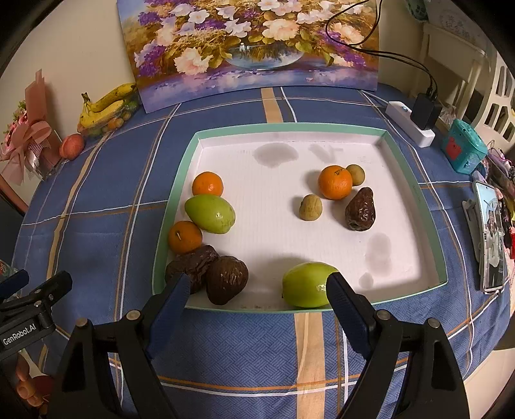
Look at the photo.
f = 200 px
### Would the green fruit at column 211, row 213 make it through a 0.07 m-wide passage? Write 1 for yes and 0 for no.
1

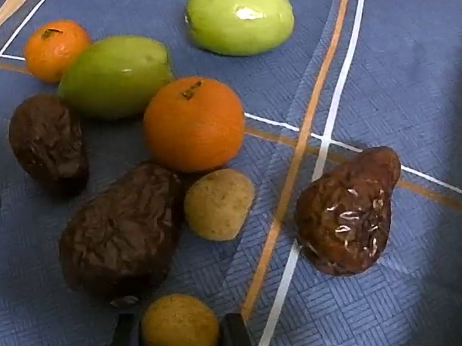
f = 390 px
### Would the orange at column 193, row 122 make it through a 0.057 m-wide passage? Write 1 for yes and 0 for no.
1

